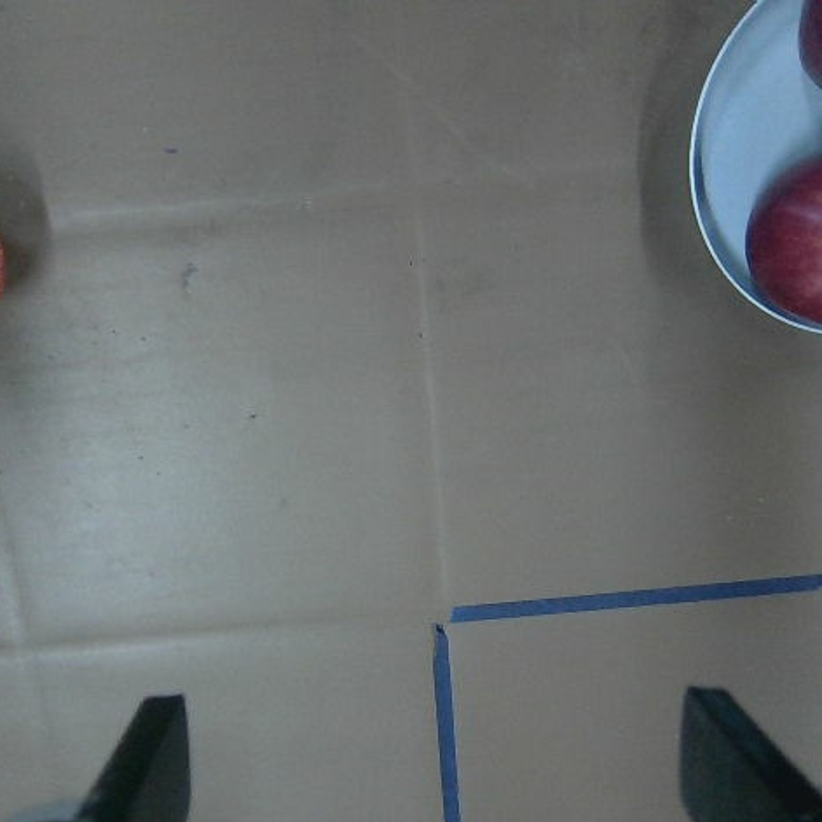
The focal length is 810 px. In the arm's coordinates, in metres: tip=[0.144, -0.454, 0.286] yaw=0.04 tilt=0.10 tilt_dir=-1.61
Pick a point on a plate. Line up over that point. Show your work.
Plate: pixel (763, 114)
Going straight down, the gripper lands at: (397, 426)
Error right in the image ≈ 0.181 m
Error up in the image ≈ 0.159 m
Image right, in the arm's axes = (cos(yaw), sin(yaw)) = (cos(0.04), sin(0.04)) = (0.999, 0.040)
Image up, in the arm's axes = (-sin(yaw), cos(yaw)) = (-0.040, 0.999)
Move = error right × image right + error up × image up = 0.181 × (0.999, 0.040) + 0.159 × (-0.040, 0.999) = (0.174, 0.166) m
Goal = tip + move = (0.144, -0.454) + (0.174, 0.166) = (0.318, -0.288) m
Distance to move = √(0.174² + 0.166²) = 0.240 m
Lined up already (within 0.02 m)? 0.240 ≥ 0.02, so no
